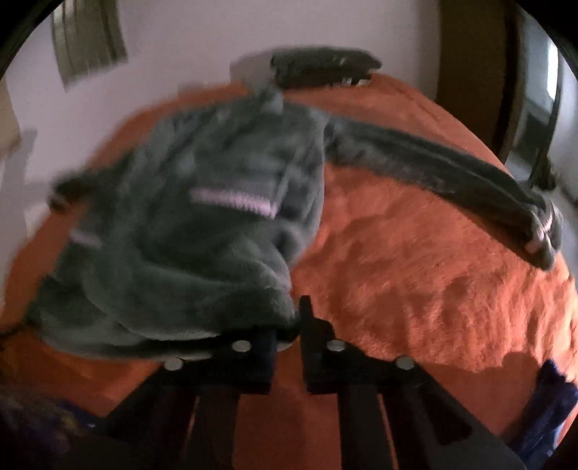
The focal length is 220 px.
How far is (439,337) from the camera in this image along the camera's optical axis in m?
0.135

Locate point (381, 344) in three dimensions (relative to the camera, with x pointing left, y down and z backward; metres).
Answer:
(-0.070, 0.075, -0.143)

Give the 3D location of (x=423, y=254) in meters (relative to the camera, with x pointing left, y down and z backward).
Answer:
(-0.129, 0.011, -0.183)

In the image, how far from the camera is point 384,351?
5.47 inches

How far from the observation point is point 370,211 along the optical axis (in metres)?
0.220

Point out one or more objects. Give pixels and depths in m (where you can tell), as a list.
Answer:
- robe [202,246]
- dark folded garment [322,67]: 0.592 m

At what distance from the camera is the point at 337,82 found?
592 millimetres

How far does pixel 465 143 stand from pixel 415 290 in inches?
14.35

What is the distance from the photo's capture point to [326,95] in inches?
20.75

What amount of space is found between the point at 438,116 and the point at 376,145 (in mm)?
320

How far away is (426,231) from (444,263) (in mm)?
41

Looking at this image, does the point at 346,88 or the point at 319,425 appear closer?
the point at 319,425

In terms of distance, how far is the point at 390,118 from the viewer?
38.3 centimetres

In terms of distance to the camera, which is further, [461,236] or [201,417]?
[461,236]

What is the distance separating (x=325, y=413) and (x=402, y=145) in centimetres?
31.9

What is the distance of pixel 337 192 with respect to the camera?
0.238 m

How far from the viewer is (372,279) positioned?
17.3 cm

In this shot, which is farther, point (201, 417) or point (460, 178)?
point (460, 178)
